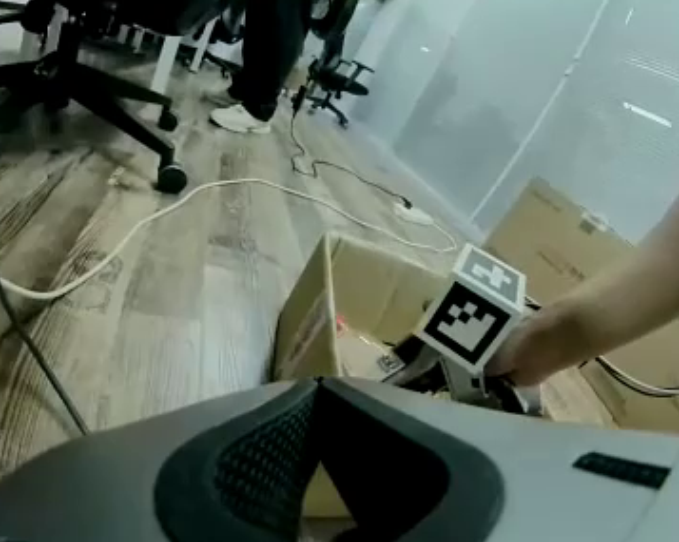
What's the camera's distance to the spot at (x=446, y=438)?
72 mm, roughly.

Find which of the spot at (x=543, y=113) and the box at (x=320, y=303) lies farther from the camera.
Farther: the spot at (x=543, y=113)

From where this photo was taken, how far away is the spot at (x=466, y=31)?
Looks like 1783 mm.

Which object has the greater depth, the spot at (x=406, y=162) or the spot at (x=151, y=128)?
the spot at (x=406, y=162)

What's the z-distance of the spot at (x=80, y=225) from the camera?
The depth is 332 mm.

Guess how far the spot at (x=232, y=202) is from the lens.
The depth is 603 mm.

